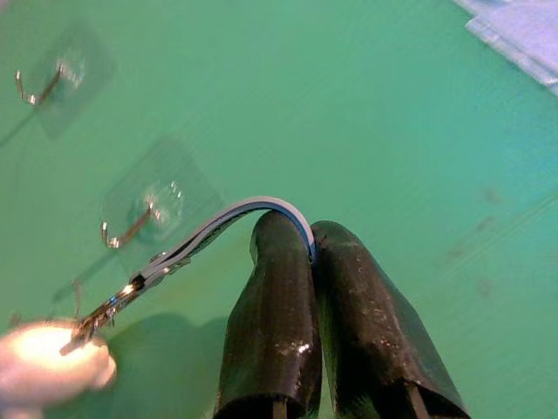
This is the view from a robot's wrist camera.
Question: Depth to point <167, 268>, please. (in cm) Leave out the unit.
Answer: 12.7

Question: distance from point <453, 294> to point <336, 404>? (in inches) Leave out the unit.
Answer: 2.3

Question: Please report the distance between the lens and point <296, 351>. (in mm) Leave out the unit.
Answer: 57

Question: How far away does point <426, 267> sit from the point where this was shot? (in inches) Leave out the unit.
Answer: 4.3

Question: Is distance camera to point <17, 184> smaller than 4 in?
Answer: No.

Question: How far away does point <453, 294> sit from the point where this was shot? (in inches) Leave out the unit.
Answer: 4.2

